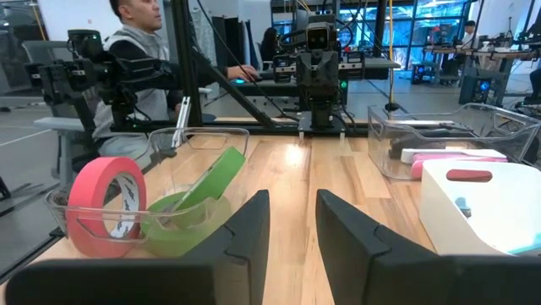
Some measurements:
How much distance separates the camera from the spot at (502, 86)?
13.0 ft.
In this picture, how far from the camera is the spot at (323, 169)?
1.8 ft.
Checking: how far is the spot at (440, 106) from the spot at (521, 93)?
4.6 ft.
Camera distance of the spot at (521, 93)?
12.8 ft.
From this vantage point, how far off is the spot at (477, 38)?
13.6 ft.
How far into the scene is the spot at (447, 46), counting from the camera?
14.2 ft.
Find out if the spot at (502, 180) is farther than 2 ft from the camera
No.
